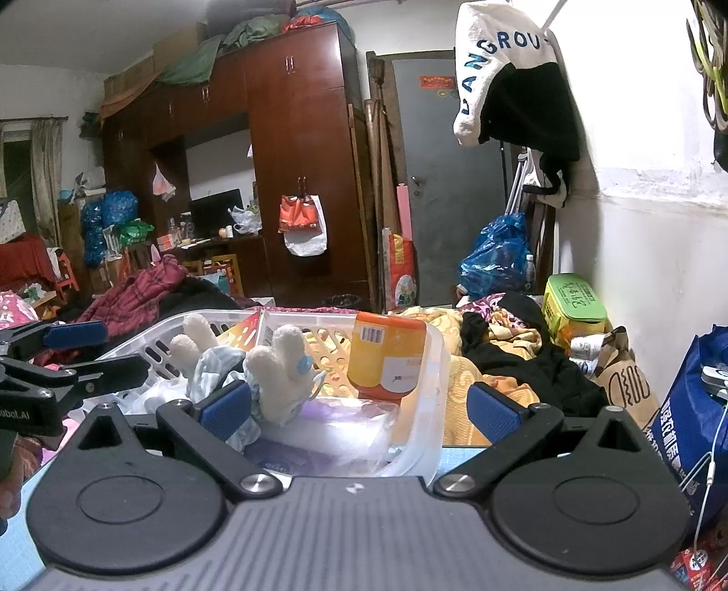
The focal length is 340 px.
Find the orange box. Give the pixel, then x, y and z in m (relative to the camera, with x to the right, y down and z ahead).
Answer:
(387, 359), at (0.016, 0.035, 0.223)

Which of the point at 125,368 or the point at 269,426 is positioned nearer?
the point at 125,368

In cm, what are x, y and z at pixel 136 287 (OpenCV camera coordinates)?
(-95.7, -7.9, 120.9)

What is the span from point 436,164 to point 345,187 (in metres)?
0.69

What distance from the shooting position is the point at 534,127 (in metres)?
0.88

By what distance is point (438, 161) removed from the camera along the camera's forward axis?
2252 mm

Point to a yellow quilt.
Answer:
[462,398]

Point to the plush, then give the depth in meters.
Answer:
(278, 378), 0.190 meters

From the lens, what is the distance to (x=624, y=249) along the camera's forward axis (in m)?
0.71

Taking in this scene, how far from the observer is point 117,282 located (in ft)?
7.78

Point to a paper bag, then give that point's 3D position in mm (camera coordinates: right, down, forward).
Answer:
[628, 382], at (667, 191, 647)

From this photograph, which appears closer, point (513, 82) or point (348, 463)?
point (348, 463)

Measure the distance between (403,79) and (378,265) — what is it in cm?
142.1

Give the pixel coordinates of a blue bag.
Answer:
(692, 423)

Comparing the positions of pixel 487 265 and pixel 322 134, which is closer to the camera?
pixel 487 265

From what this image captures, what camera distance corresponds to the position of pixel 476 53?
812 millimetres

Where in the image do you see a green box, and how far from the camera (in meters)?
[576, 305], 0.870 meters

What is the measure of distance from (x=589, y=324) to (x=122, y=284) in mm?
1770

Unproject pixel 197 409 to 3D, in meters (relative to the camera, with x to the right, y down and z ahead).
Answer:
(-0.051, 0.032, 0.093)

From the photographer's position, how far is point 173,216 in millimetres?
2738

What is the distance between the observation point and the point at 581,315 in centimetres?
83.0

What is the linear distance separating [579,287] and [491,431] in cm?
106.5

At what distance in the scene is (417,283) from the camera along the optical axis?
8.422 feet
